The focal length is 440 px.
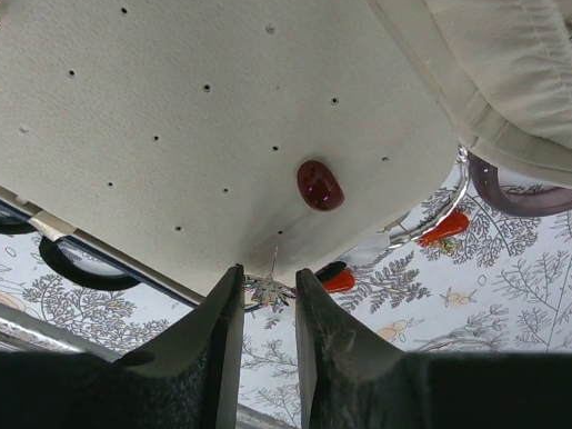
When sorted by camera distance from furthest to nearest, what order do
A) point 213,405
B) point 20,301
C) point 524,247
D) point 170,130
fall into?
point 524,247 → point 20,301 → point 170,130 → point 213,405

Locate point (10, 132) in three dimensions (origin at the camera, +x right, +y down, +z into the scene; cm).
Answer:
(-7.0, -2.1, 10.8)

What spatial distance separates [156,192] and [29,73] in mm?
44

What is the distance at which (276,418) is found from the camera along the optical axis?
303 millimetres

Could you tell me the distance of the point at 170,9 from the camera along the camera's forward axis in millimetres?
95

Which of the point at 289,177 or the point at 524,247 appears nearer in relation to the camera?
the point at 289,177

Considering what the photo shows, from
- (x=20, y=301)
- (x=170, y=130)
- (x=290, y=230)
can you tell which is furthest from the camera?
(x=20, y=301)

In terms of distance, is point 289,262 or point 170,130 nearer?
point 170,130

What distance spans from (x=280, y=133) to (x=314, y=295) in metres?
0.044

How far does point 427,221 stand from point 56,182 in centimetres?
15.1

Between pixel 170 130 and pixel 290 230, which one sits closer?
pixel 170 130

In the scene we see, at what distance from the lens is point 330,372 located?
0.076 metres

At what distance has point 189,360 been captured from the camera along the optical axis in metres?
0.071

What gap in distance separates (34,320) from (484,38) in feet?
0.702

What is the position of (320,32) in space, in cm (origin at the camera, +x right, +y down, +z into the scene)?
(0.8, -4.3, 10.3)

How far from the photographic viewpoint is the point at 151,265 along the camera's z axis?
0.145m

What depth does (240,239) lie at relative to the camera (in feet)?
0.469

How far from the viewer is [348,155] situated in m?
0.127

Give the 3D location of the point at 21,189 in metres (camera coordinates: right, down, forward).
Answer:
(-0.074, -0.007, 0.119)

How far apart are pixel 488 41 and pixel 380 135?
3.4 centimetres

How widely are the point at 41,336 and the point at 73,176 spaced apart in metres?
0.130

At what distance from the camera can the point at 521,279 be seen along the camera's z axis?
0.240 metres

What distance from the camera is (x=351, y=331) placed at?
0.090 metres
